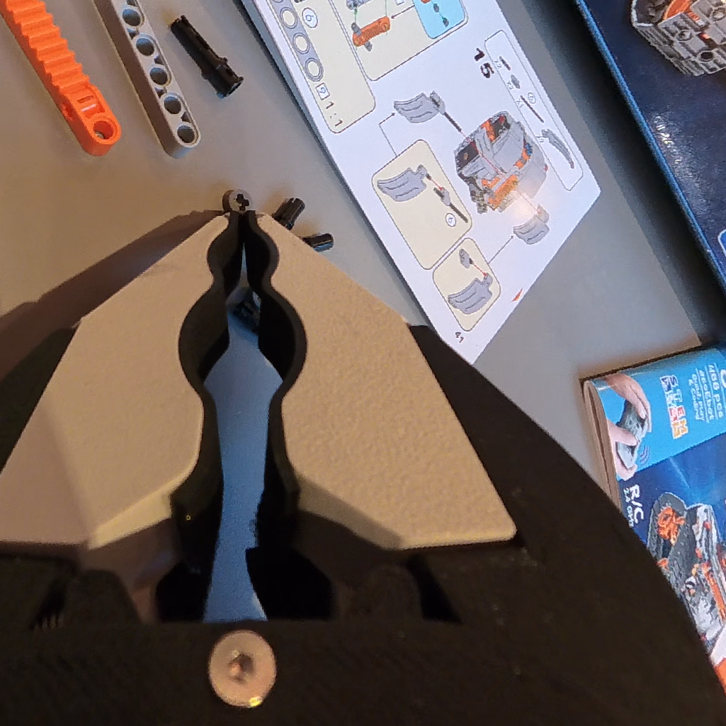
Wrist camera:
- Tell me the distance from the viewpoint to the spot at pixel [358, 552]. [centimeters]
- 7.3 centimeters
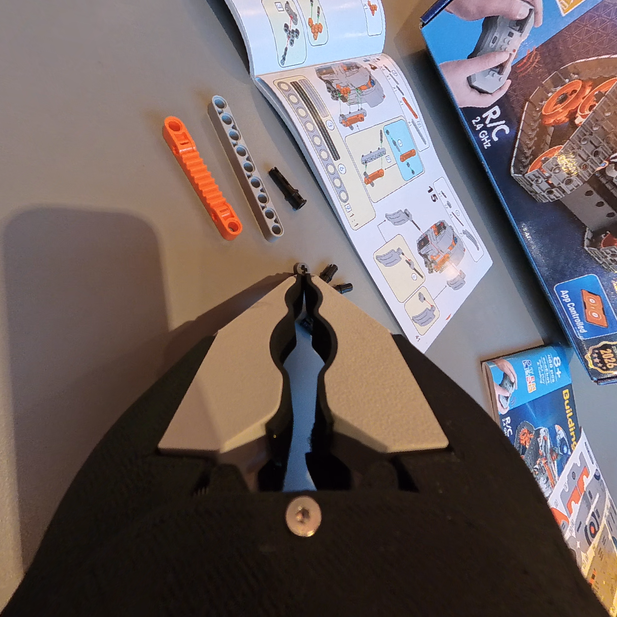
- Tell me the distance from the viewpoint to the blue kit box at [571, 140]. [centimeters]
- 20.4 centimeters
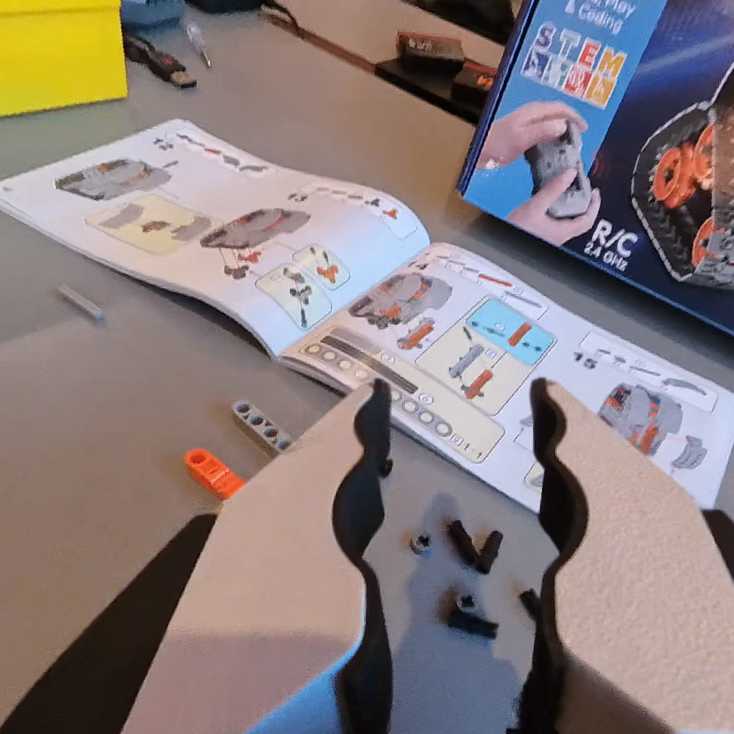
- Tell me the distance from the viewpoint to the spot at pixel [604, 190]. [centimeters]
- 29.8 centimeters
